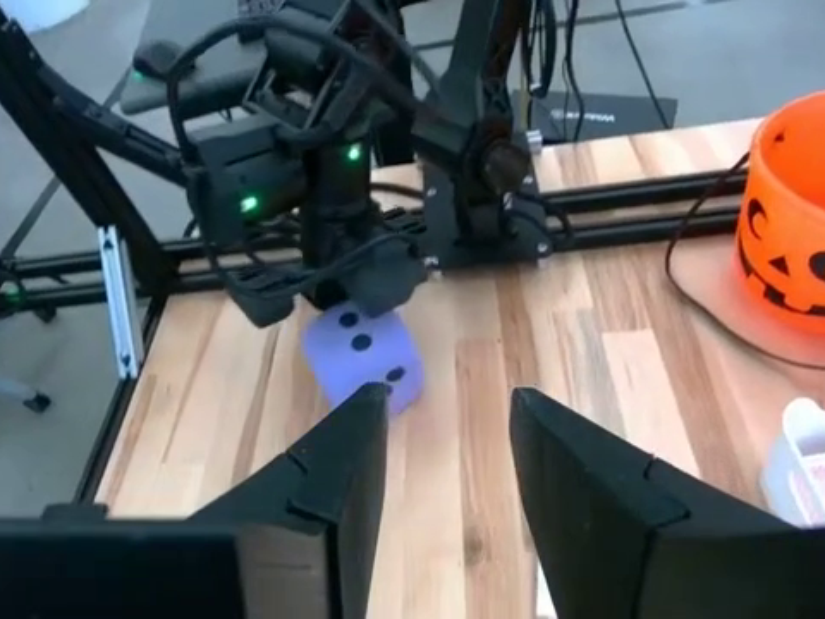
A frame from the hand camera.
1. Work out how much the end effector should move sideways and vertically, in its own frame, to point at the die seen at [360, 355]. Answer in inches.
left by 1.6 inches and down by 5.4 inches
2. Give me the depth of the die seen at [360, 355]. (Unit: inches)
roughly 17.9 inches
